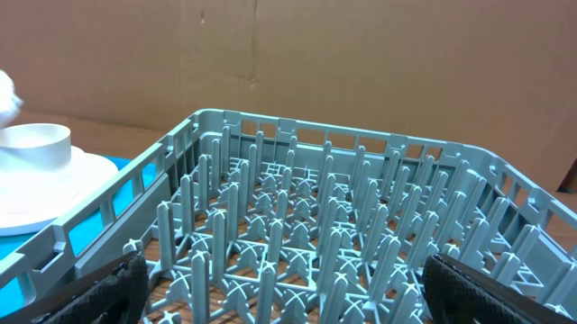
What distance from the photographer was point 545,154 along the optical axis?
566 mm

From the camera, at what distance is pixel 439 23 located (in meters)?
0.497

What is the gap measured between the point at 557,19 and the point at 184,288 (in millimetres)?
671

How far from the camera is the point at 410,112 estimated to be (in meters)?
0.565

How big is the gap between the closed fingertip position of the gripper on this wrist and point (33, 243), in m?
0.200

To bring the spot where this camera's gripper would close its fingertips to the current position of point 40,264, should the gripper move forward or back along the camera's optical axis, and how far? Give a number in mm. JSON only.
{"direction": "forward", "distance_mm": 106}

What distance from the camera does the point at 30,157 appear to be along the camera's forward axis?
0.326 m

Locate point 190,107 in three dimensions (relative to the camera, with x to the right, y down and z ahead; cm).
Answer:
(-20.1, -11.2, 61.6)

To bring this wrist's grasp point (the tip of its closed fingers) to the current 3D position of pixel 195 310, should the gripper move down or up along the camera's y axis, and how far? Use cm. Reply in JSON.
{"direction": "down", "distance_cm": 8.2}

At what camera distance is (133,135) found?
2.014ft

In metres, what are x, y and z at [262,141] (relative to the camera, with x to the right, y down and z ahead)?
(-0.037, -0.030, 0.468)

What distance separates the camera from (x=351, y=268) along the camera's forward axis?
30.5cm

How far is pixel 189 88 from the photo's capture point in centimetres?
59.8

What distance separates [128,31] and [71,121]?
0.816 feet

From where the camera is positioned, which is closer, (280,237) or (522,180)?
(280,237)

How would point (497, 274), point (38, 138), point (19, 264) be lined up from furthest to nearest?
1. point (38, 138)
2. point (497, 274)
3. point (19, 264)

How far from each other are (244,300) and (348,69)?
44.0cm

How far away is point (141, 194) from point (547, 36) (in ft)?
2.190

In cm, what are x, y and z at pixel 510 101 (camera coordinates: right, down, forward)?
(41.6, -11.0, 53.5)

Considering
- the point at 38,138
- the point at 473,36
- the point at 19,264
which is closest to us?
the point at 19,264

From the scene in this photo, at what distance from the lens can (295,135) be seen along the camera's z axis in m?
0.497

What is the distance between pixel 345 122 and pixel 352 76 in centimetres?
9.2

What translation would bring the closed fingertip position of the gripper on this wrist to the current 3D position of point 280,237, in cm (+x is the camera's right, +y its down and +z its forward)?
(-0.5, 3.6, 17.5)

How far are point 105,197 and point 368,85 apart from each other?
1.533 feet

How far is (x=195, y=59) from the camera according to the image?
22.57 inches

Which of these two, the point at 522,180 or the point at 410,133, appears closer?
the point at 522,180

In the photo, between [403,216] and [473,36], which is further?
[473,36]
